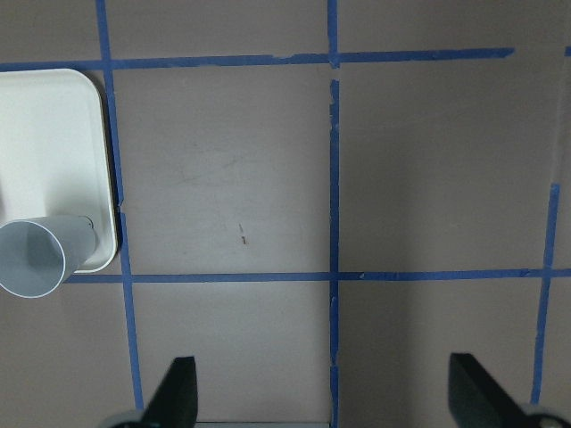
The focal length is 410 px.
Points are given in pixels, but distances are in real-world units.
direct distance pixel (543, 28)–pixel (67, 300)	601 mm
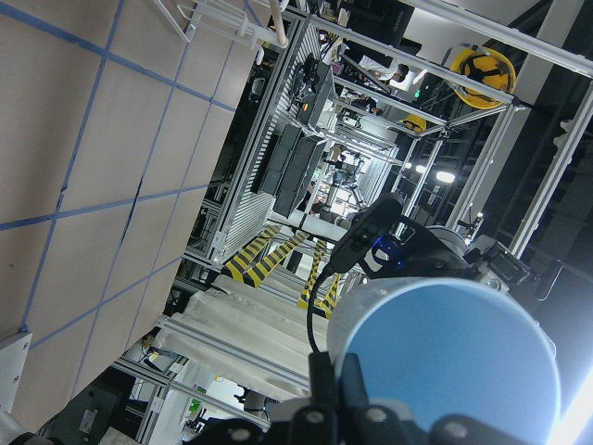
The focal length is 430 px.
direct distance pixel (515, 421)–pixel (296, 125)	2205 mm
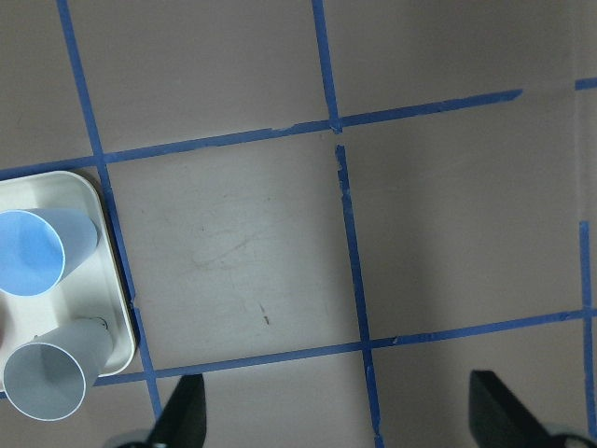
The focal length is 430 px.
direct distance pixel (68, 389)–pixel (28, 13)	366 mm
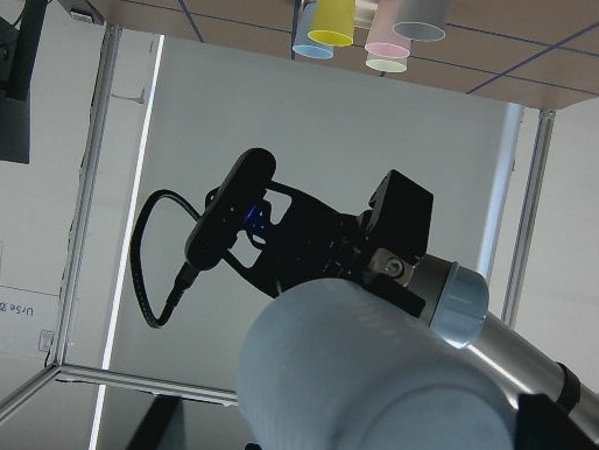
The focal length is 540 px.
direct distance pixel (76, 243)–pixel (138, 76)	1394 mm
